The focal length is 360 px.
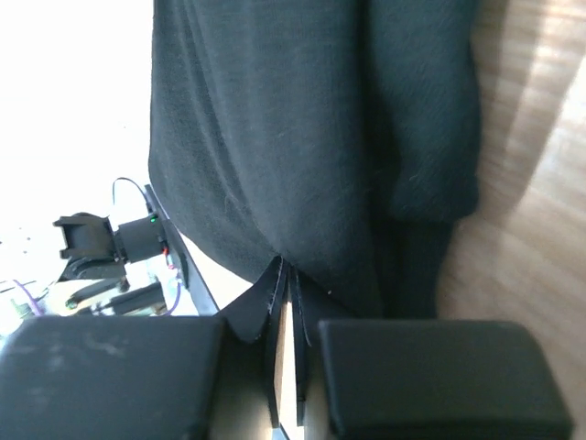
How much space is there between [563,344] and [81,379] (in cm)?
8.3

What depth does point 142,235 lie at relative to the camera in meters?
0.51

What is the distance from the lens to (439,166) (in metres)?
0.07

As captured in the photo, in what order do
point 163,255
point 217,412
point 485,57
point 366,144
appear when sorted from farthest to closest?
point 163,255, point 366,144, point 485,57, point 217,412

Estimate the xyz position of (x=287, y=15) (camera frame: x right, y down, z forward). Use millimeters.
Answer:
(-1, -47, 82)

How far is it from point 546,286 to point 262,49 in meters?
0.08

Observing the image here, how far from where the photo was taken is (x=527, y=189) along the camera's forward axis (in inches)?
2.66

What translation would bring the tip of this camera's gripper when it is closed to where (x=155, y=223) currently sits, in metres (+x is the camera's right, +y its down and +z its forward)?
(-0.201, -0.013, 0.374)

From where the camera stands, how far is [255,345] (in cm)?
6.2

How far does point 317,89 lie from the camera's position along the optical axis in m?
0.08

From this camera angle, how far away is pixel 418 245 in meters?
0.09

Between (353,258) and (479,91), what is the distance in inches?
1.87

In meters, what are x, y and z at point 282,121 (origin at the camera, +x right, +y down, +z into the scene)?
(-0.003, -0.025, 0.093)

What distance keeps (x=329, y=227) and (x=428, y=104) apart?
0.04m

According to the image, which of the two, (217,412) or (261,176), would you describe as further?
(261,176)

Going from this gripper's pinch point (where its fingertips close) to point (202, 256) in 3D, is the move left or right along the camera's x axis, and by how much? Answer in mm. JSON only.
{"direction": "left", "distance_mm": 96}

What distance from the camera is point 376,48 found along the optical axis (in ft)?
0.24

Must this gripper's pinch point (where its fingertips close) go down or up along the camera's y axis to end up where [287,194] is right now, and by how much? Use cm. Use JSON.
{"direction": "up", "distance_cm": 2.5}

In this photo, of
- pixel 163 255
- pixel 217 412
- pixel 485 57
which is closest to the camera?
pixel 217 412

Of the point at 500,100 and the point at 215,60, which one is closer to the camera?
the point at 500,100

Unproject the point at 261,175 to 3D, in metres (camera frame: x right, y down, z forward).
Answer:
(-0.010, -0.013, 0.107)

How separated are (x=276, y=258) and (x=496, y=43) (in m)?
0.09

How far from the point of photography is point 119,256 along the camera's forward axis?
1.613ft

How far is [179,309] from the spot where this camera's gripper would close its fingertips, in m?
0.47

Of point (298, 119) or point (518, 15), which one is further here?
point (298, 119)

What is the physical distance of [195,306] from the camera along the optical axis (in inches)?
20.91
